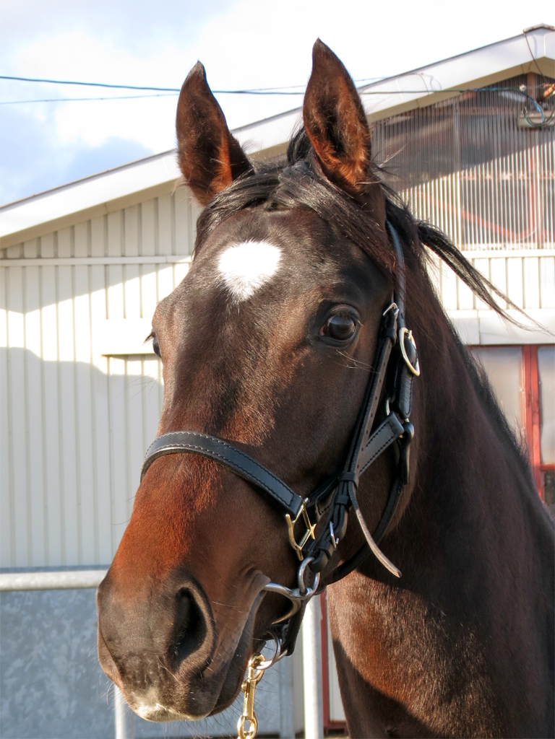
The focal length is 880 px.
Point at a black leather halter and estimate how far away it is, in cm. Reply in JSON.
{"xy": [339, 486], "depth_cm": 90.2}
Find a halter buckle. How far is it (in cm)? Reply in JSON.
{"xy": [305, 535], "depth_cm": 87.6}
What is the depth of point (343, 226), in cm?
96.9
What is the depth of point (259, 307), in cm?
88.7
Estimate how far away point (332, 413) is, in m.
0.90
